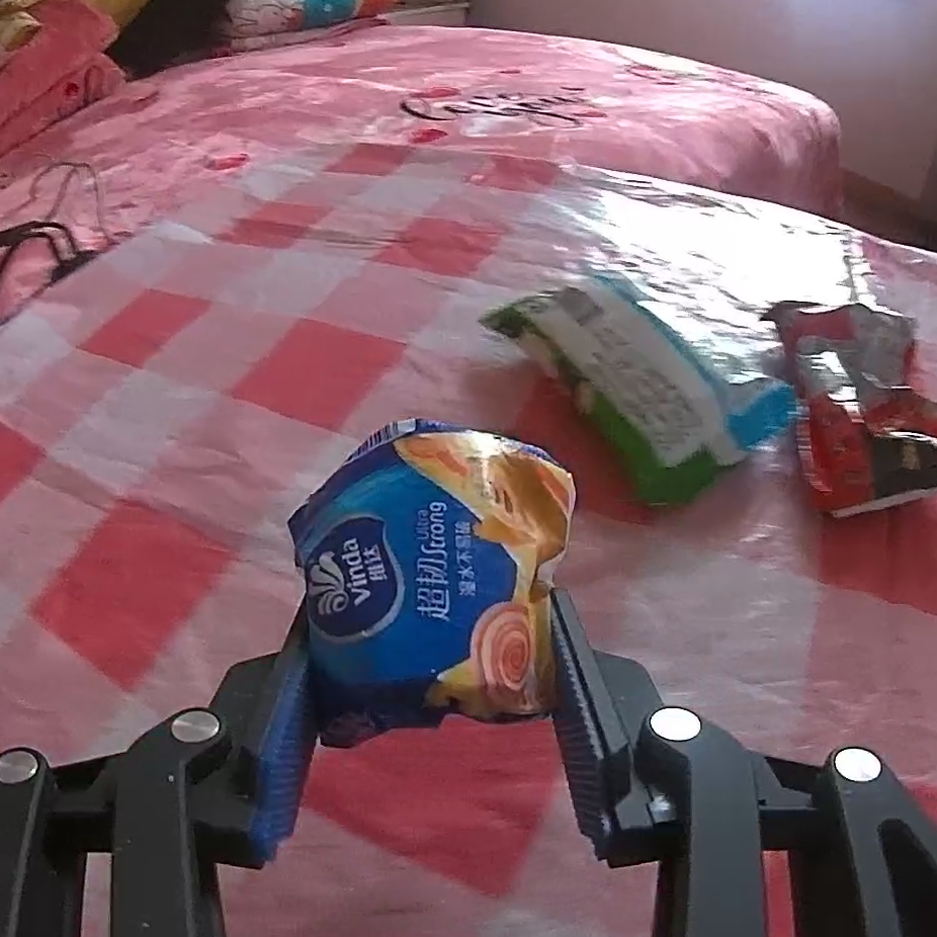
Input: If someone said the torn red wrapper is farther from the camera than the crumpled blue tissue packet seen at [430, 572], would they be wrong or right?
Output: Right
Input: If the image were flipped so that left becomes right, which side of the crumpled blue tissue packet seen at [430, 572] would the torn red wrapper be on, left or right?
Output: Left
Input: Tracing a straight line with your finger from the crumpled blue tissue packet seen at [430, 572] toward the torn red wrapper, do you move left or right?
Output: Right
